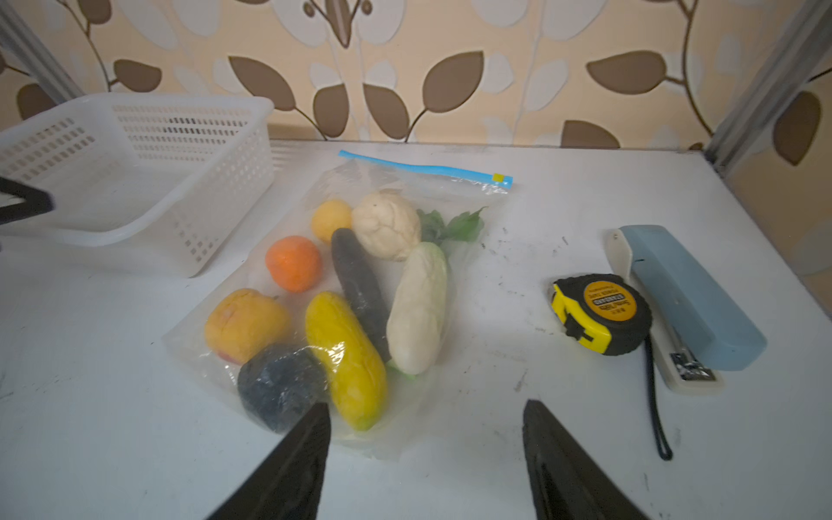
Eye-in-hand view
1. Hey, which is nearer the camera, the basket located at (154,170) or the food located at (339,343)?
The food.
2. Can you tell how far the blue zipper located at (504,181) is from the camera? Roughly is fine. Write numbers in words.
Thirty-seven centimetres.
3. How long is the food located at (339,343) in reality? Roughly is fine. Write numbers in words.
Twelve centimetres.
